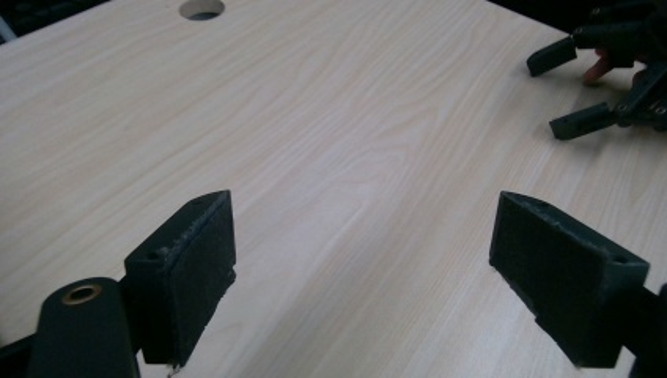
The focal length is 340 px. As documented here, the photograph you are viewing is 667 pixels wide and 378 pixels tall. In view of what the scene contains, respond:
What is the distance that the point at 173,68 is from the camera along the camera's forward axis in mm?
323

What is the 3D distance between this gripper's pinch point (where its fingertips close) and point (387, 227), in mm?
132

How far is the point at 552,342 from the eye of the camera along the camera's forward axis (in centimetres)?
20.5

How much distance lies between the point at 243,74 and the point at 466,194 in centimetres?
22.6

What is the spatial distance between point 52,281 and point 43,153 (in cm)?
11.2

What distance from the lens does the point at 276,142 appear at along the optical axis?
0.277 meters

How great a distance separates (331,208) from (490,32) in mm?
298

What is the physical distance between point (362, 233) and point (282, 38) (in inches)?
9.28

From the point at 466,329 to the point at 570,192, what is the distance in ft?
0.483

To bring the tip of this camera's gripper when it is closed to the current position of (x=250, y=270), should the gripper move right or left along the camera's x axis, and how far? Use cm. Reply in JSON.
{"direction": "left", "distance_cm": 6.3}

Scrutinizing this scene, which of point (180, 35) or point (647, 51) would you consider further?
point (180, 35)

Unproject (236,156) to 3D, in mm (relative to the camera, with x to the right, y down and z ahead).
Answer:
(-76, -26, 268)

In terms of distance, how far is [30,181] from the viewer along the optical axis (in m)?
0.248

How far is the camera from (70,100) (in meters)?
0.295

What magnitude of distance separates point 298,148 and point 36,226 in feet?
0.614

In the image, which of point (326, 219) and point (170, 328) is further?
point (326, 219)

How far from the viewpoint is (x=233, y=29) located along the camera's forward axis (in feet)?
1.189

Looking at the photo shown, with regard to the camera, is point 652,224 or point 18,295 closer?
point 18,295

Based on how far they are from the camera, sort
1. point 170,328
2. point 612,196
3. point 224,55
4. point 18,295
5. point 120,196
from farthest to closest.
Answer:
point 224,55
point 612,196
point 120,196
point 18,295
point 170,328

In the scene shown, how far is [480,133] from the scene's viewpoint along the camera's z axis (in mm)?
298

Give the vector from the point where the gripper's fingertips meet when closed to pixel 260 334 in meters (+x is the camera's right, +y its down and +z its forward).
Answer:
(-0.052, 0.077, 0.085)

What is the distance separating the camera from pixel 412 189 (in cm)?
26.0

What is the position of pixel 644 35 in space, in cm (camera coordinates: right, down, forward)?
(24.7, -12.3, 27.1)

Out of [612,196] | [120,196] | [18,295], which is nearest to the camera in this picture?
[18,295]

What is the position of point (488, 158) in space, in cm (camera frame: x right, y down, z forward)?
(12.8, -2.6, 28.1)

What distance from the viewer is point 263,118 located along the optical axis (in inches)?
11.47

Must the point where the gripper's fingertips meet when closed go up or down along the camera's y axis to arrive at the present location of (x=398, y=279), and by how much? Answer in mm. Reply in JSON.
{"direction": "down", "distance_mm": 51}
